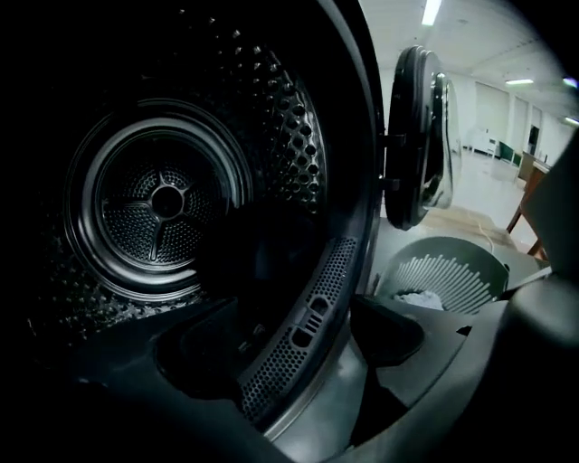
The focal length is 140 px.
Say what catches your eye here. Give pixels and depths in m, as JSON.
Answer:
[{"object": "perforated rim strip", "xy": [313, 331], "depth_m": 0.158}]

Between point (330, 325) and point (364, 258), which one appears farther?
point (364, 258)

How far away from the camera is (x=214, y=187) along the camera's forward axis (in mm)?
423

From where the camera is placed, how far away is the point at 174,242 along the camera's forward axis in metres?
0.35

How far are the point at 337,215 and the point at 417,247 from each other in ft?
0.63

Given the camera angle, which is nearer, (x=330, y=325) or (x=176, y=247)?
(x=330, y=325)

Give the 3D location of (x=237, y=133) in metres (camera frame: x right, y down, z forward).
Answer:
(-0.163, -0.287, 0.335)

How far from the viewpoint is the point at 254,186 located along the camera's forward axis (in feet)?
1.46

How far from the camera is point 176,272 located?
0.35 m

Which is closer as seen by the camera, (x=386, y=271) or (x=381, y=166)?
(x=381, y=166)

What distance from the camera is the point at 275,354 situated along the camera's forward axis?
137 mm

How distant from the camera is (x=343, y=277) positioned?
20.2 centimetres

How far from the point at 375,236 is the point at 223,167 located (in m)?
0.48

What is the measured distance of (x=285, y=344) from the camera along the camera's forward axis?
5.72 inches

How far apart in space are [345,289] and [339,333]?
0.07m

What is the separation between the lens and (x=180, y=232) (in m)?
0.36

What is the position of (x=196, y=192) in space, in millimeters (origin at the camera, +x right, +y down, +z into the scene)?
(-310, -127, 380)

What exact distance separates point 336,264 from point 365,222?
0.08 metres
